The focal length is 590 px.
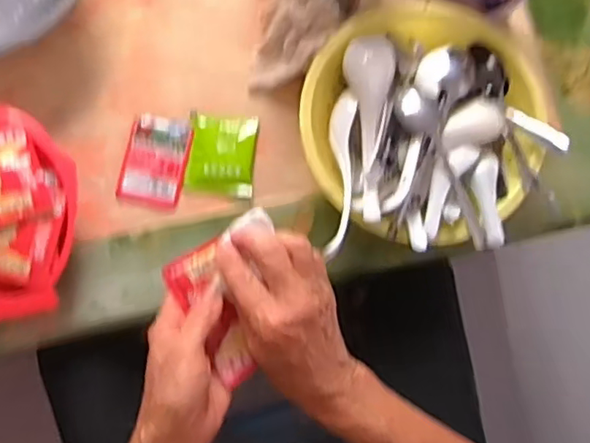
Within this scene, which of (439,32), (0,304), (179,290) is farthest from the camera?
(439,32)

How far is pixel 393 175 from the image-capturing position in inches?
23.63

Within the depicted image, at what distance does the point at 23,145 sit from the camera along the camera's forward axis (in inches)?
23.88

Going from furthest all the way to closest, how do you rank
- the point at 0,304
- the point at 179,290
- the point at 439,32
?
1. the point at 439,32
2. the point at 0,304
3. the point at 179,290

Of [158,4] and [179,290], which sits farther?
[158,4]

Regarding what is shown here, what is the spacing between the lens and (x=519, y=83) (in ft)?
2.09

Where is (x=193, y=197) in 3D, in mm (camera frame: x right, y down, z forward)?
(-114, -27, 655)

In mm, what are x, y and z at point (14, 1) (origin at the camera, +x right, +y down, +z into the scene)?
(-331, -259, 676)

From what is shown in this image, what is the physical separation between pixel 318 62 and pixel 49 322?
1.308 feet

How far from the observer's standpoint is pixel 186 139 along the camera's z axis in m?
0.66

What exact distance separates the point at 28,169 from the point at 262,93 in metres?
0.27

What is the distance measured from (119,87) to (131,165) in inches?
3.90

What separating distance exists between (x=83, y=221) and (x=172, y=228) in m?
0.10

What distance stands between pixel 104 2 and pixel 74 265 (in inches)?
12.22

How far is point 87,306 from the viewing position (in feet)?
2.05

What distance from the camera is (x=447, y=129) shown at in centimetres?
61.1

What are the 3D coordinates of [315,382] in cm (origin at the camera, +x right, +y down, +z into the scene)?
(1.3, 10.9, 39.9)

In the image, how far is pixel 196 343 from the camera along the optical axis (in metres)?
0.40

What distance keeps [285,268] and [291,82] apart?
32.3 cm

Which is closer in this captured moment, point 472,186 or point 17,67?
point 472,186

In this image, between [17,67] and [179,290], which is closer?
[179,290]

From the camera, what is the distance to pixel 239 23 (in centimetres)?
69.0

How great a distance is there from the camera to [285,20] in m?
0.65
